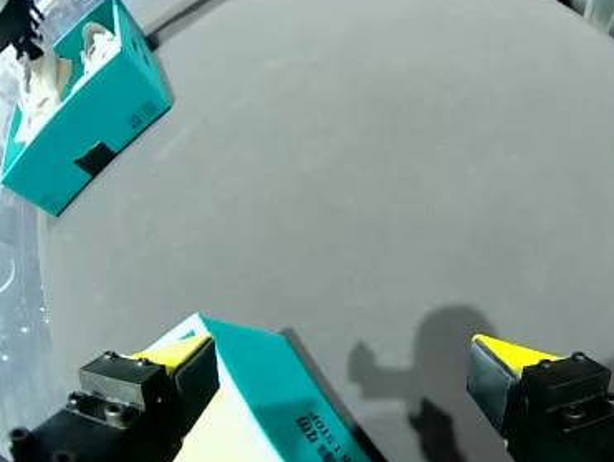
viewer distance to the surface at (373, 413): 0.28 m
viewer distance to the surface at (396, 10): 0.45 m
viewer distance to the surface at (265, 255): 0.36 m
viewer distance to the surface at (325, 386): 0.30 m
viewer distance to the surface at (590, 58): 0.32 m
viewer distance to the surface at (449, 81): 0.37 m
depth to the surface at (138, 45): 0.51 m
